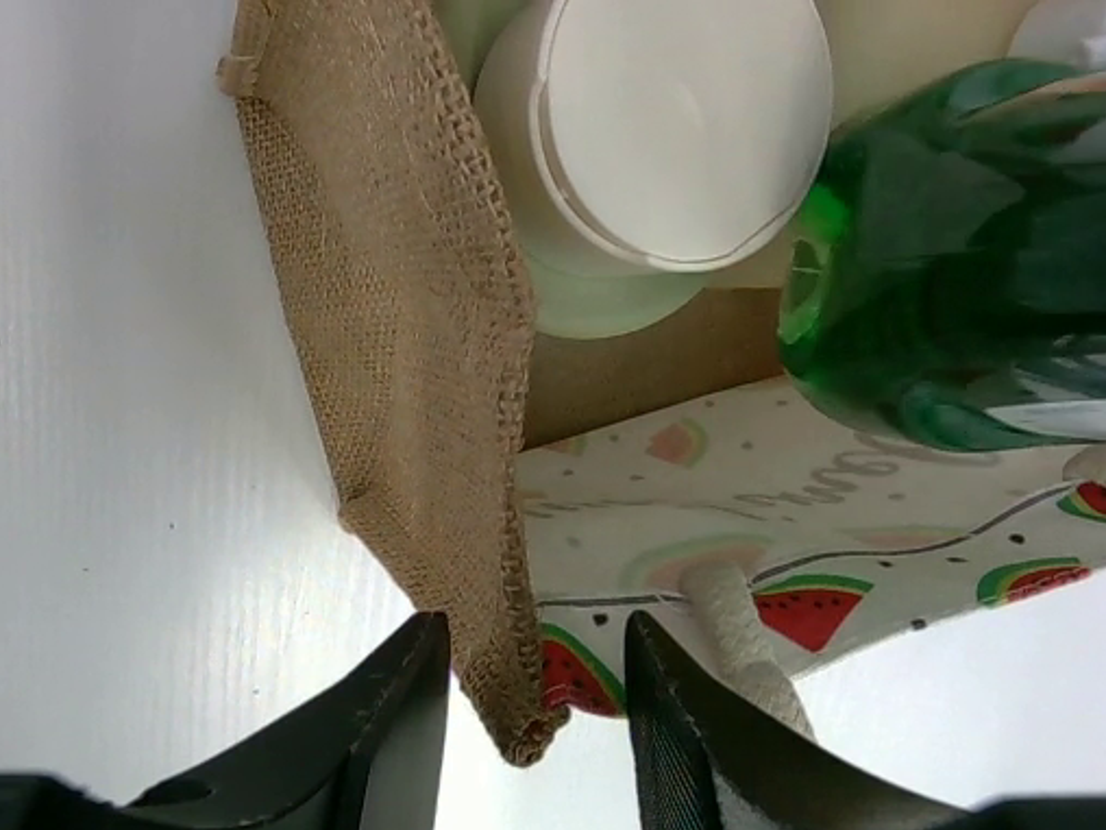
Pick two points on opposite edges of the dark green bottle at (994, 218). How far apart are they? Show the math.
Physical size ~ 5.9 cm
Edge pixels: (994, 64), (994, 447)
Size in pixels = 447 - 64 = 383 px
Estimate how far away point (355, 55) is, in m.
0.138
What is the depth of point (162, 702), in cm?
27.3
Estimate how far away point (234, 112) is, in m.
0.238
